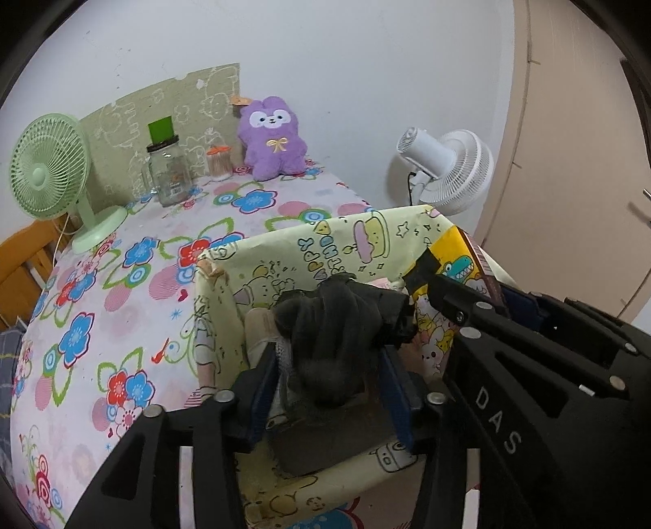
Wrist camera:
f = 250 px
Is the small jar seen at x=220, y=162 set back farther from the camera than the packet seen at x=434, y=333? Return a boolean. true
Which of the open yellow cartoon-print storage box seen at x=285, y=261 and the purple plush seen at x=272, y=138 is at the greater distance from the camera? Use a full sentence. Comparing the open yellow cartoon-print storage box seen at x=285, y=261 with the purple plush seen at x=272, y=138, the object at greater depth is the purple plush.
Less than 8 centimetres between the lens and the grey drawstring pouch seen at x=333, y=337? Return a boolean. false
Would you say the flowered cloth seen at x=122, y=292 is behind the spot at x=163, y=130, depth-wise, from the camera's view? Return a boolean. false
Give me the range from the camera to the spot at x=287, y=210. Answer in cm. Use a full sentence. The spot at x=287, y=210 appears at a camera distance of 38.9 centimetres.
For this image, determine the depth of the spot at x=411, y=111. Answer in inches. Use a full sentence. The spot at x=411, y=111 is at a depth of 24.8 inches.
